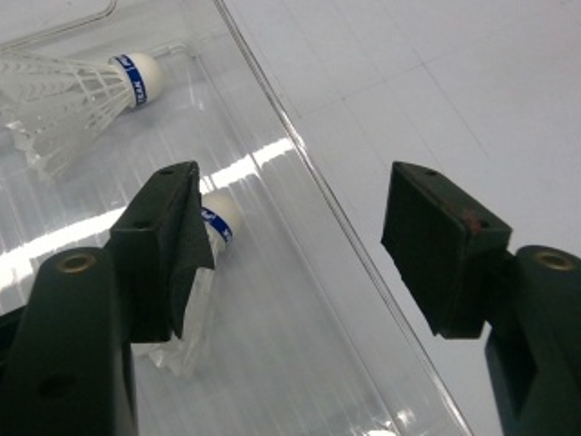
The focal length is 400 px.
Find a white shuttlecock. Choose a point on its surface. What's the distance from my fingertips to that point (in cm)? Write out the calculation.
Where the fingertips would meet: pixel (292, 201), depth ≈ 10.8 cm
White shuttlecock: pixel (59, 97), depth ≈ 16.6 cm
Forward = object depth - fingertip depth = 16.6 - 10.8 = 5.8 cm
Right of the fingertips ≈ -9.6 cm
Down from the fingertips ≈ -4.7 cm
Distance = √(forward² + right² + down²) = √(5.8² + (-9.6)² + (-4.7)²) = 12.2 cm
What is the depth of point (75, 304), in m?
0.07
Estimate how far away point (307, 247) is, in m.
0.21
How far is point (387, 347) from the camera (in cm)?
19.9
